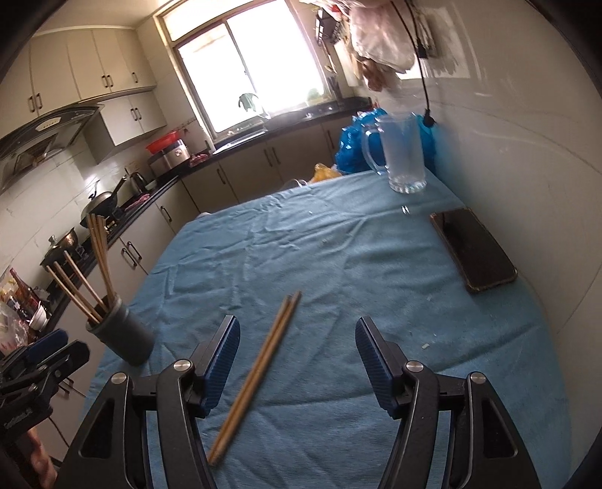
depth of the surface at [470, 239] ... 25.2 cm
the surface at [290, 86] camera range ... 155.7 cm
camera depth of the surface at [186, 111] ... 162.0 cm
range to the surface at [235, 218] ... 55.7 cm
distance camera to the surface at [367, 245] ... 32.8 cm
